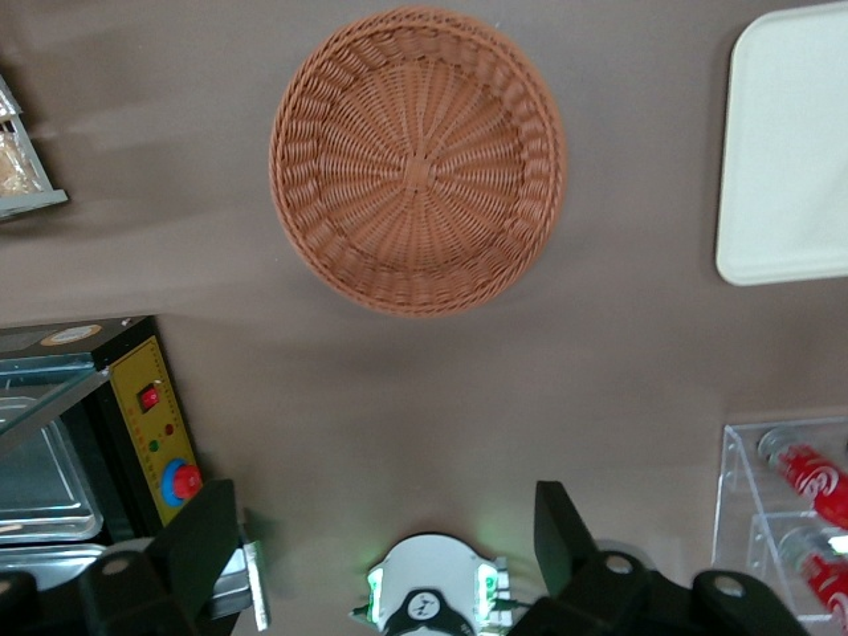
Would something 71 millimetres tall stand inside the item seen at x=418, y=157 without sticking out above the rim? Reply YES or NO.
NO.

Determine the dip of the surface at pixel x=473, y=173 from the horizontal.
2°.

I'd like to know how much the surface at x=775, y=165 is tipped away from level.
0°.

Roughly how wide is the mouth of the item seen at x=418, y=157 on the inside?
274 millimetres.

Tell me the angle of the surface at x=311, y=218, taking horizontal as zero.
54°.

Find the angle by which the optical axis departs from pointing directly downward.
20°.

